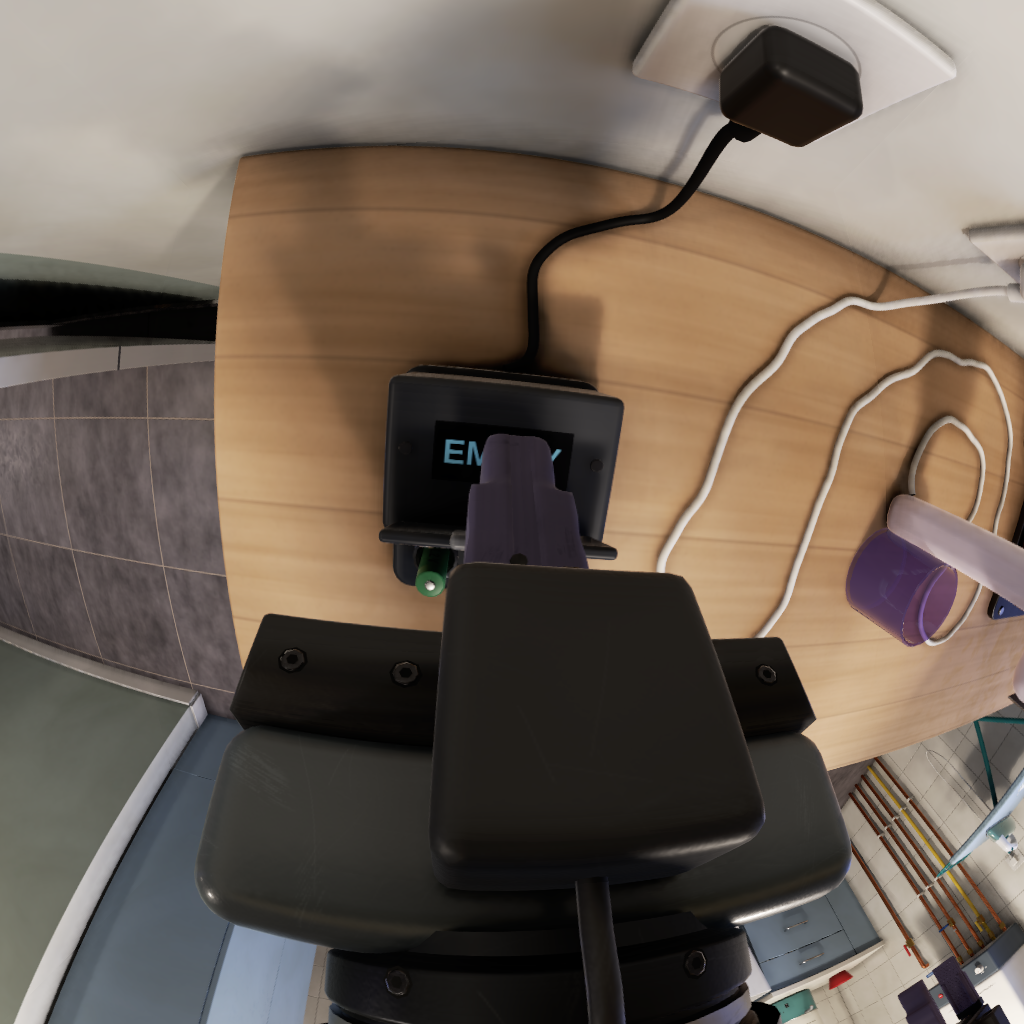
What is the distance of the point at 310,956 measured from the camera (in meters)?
1.160

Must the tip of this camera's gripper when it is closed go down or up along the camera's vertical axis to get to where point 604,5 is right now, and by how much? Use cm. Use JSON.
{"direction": "up", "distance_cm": 14.7}

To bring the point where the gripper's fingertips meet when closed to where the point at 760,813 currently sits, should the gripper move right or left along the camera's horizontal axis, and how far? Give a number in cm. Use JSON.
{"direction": "right", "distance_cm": 2.3}

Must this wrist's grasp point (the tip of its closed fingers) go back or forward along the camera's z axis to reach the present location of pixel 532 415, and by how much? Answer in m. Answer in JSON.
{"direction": "forward", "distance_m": 0.043}

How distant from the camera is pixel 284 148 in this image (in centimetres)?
20.4

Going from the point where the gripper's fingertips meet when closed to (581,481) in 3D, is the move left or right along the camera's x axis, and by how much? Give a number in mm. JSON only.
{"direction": "right", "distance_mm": 31}

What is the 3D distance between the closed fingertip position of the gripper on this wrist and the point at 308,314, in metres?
0.174

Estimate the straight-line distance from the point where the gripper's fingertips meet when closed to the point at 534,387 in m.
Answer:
0.059

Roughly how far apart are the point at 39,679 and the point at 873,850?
4.030 metres

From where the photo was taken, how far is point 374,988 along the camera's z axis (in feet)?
0.105

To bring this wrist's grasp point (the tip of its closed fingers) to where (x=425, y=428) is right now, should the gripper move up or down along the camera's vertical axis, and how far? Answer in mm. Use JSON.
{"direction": "up", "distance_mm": 22}

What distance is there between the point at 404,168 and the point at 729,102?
0.187 meters

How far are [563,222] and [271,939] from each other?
176.1 cm

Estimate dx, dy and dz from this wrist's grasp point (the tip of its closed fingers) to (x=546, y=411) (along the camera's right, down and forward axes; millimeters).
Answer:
(15, -29, 42)

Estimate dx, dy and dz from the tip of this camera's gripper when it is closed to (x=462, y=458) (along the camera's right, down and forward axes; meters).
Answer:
(-0.022, -0.010, 0.046)

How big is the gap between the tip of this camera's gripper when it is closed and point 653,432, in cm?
14.9

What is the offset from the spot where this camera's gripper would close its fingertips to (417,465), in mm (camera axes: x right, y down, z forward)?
(-41, -7, 46)

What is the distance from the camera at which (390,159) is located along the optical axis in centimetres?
21.4

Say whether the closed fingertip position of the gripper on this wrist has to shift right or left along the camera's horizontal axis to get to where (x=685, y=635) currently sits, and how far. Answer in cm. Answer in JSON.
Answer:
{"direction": "right", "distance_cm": 1.9}

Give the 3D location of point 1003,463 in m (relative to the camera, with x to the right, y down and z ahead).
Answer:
(0.510, -0.050, 0.303)
